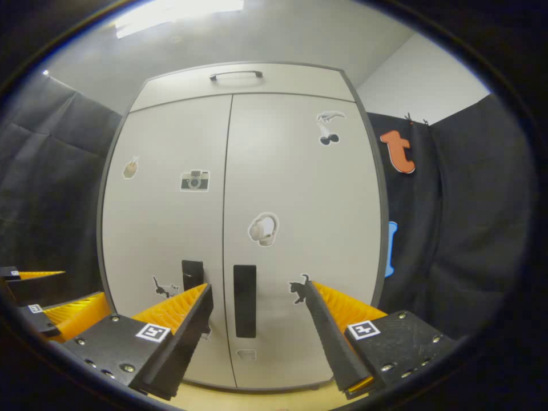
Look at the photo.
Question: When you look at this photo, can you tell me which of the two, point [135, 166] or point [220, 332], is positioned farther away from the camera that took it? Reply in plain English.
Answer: That's point [135, 166].

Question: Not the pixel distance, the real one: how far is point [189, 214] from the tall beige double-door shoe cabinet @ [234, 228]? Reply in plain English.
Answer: Roughly 0.068 m in a straight line.

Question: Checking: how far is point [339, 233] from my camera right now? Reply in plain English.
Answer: The depth is 0.229 m.

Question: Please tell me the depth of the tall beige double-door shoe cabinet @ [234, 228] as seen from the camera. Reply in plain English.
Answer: Close to 0.226 m.

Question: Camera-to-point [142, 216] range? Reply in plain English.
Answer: Its depth is about 0.225 m.

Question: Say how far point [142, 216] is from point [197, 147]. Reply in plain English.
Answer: Around 0.147 m.

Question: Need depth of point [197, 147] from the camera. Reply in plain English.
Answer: 0.244 m.

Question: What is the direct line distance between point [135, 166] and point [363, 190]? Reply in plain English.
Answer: Close to 0.366 m.

